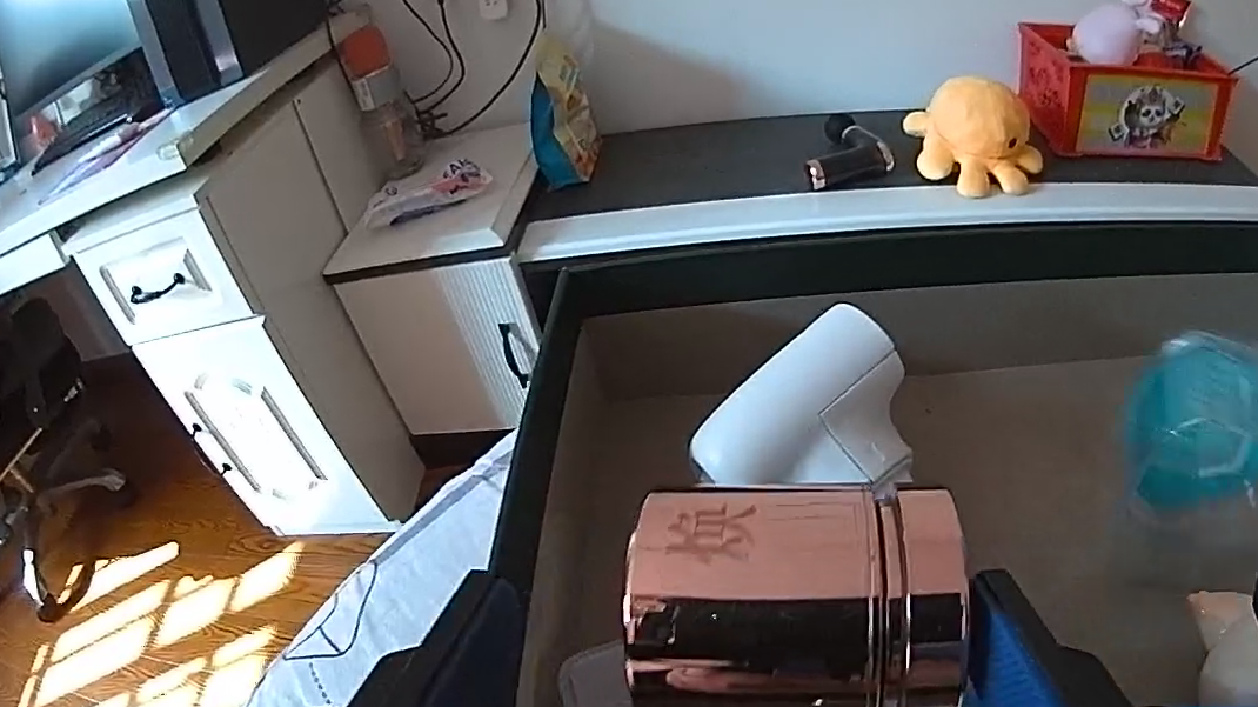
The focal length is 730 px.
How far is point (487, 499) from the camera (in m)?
0.224
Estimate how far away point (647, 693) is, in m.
0.100
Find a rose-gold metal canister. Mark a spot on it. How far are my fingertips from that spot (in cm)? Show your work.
Where the fingertips would meet: pixel (731, 578), depth ~ 13.1 cm
Rose-gold metal canister: pixel (816, 609), depth ~ 9.8 cm
Ahead = object depth - fingertip depth = 9.8 - 13.1 = -3.3 cm
Right of the fingertips ~ 1.2 cm
Down from the fingertips ~ -0.4 cm
Total distance = sqrt(ahead**2 + right**2 + down**2) = sqrt((-3.3)**2 + 1.2**2 + (-0.4)**2) = 3.5 cm
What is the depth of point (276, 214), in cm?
81.1
